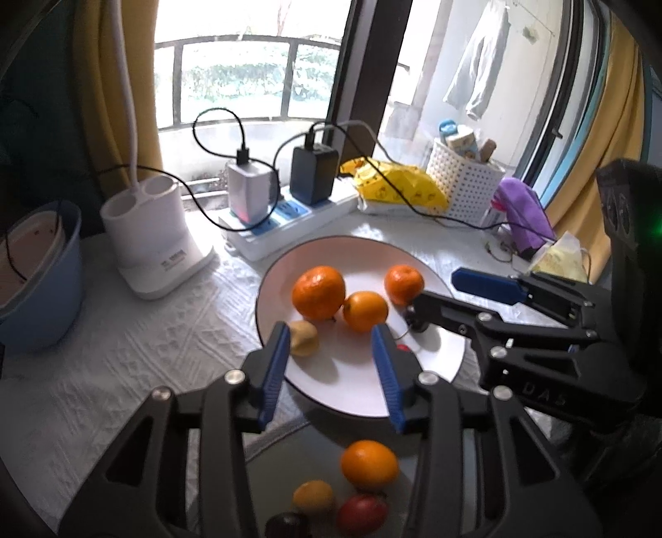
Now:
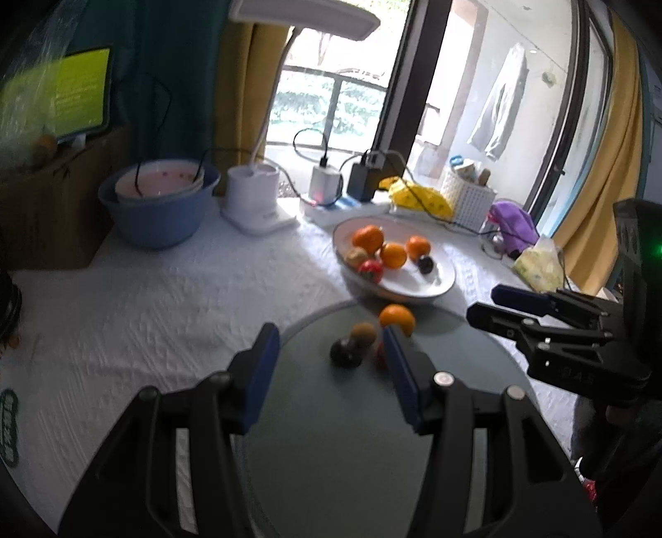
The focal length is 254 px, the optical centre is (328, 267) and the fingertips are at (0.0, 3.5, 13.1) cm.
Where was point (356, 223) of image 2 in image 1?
[303, 254]
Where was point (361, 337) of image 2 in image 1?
[311, 509]
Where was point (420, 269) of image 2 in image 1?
[410, 326]
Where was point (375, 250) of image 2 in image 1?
[335, 311]
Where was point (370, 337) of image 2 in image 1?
[324, 508]
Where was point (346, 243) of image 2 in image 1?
[285, 298]
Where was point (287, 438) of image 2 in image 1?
out of view
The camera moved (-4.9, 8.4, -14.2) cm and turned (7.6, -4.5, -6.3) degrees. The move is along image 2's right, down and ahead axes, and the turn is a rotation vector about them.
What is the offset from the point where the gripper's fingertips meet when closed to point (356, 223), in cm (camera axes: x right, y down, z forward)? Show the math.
Match in image 1: (303, 254)
Lens distortion: small
Corrected for the turn = (303, 254) rotated by (-7.6, 4.5, 6.3) degrees = (323, 286)
Disparity in y = 286 - 223 = 63 px
Pixels from centre = 286 - 267 = 19 px
Depth = (focal length · move down - pixels from centre · move ahead) / disparity = (254 · 8.4 - 19 · (-14.2)) / 63 = (2133.6 - (-269.8)) / 63 = 2403.4 / 63 = 38.1 cm
Right of the camera = (x - centre x) · depth / focal length = (356 - 328) · 38.1 / 254 = 4.2 cm
Down from the camera = (y - centre y) · depth / focal length = (223 - 267) · 38.1 / 254 = -6.6 cm
Offset = (right, down, depth) - fingertips = (4.2, -6.6, 38.1) - (0.0, 3.5, 13.1) = (4.2, -10.1, 25.0) cm
Between the fingers? no
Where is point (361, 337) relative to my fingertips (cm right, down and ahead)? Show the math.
Match in image 1: (311, 509)
Lens distortion: too large to triangulate
Estimated depth ≈ 21.8 cm
Right of the camera ≈ 2.9 cm
Down from the camera ≈ 6.2 cm
Offset = (right, down, depth) - fingertips = (2.9, 6.2, 21.8) - (0.0, 3.5, 13.1) = (2.9, 2.7, 8.7) cm
Between the fingers? no
